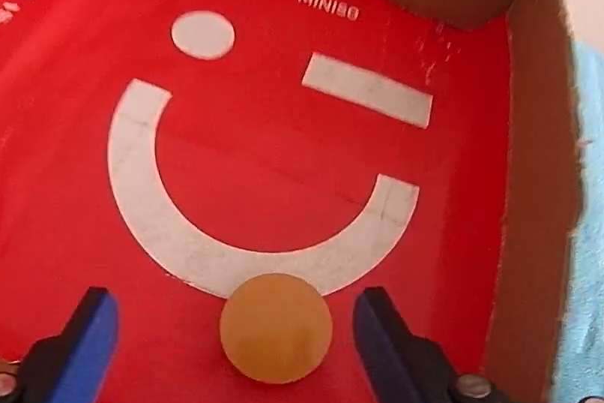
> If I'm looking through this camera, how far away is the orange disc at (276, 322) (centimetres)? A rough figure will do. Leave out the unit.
14
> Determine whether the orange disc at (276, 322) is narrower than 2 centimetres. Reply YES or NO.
NO
